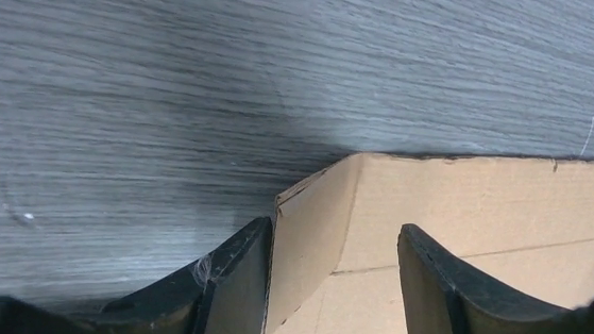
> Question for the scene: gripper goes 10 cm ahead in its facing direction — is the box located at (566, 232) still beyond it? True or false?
false
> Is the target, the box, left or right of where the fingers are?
right
